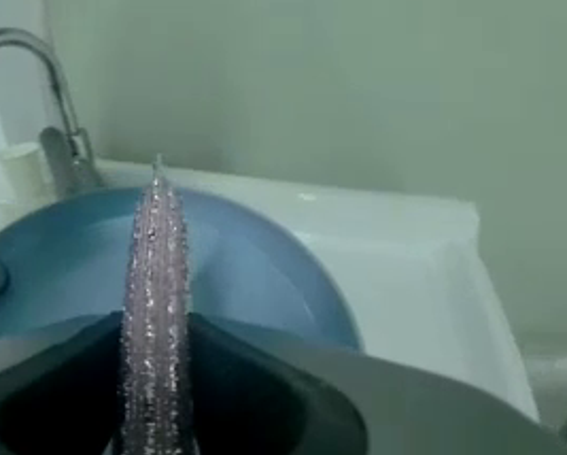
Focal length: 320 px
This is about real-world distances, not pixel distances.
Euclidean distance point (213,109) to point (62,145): 28.5 cm
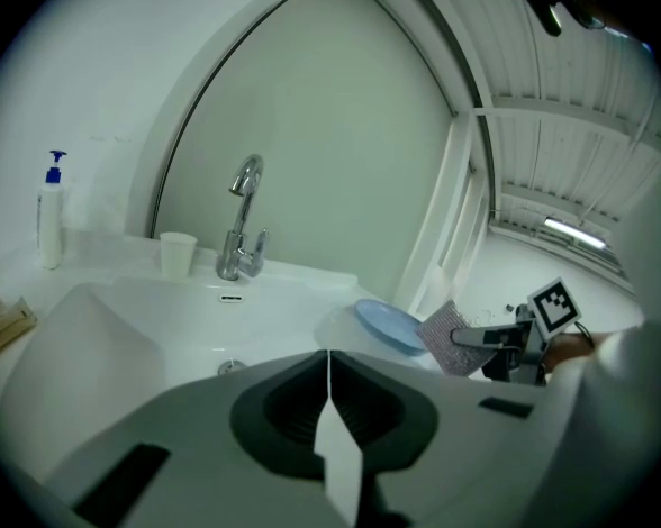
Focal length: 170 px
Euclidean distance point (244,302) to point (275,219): 34.5 cm
